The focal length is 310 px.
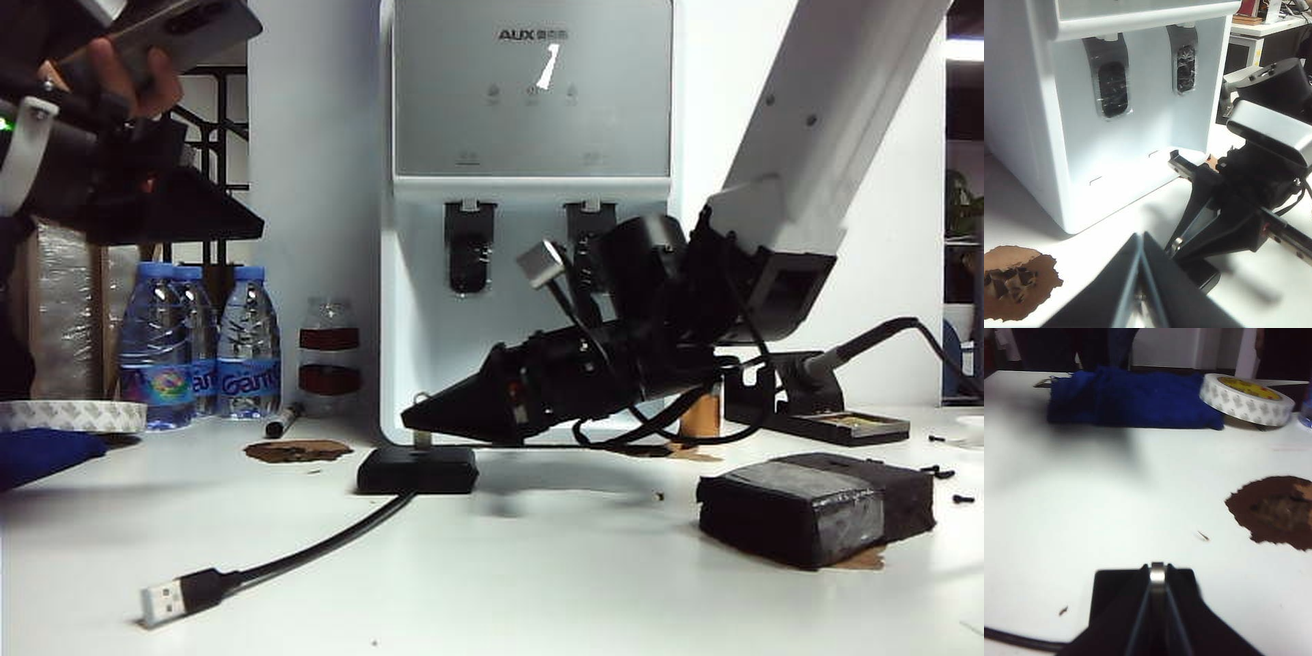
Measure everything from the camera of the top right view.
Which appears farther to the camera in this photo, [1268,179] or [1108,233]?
[1108,233]

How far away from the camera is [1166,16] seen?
0.980 feet

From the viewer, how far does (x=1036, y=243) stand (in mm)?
350

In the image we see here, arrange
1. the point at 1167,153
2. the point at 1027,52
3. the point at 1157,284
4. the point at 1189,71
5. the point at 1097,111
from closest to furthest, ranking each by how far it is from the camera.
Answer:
the point at 1157,284 < the point at 1027,52 < the point at 1097,111 < the point at 1189,71 < the point at 1167,153

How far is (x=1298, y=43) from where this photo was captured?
2041mm

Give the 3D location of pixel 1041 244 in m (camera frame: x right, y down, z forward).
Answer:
(-0.120, 0.091, 0.348)

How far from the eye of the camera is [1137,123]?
1.328 ft

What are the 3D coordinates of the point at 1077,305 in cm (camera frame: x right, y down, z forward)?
(-1.5, 3.0, 6.6)

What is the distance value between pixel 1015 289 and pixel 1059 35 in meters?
0.235

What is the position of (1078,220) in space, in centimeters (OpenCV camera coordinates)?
(-8.0, 6.5, 35.4)

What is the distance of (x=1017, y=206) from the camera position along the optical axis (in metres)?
0.403

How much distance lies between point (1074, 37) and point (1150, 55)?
0.436 ft

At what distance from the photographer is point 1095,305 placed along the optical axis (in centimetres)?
6.6

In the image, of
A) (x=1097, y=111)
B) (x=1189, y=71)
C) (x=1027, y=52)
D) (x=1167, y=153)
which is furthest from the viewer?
(x=1167, y=153)

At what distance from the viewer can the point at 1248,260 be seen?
337 mm

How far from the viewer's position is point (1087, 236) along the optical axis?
1.154 ft

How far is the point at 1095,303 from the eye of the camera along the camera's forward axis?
0.066m

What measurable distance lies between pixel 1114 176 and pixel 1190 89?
0.503ft

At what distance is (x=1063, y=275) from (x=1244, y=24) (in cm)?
173.9

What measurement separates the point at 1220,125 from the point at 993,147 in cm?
39.6

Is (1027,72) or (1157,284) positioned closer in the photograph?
(1157,284)

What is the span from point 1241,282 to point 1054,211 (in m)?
0.217
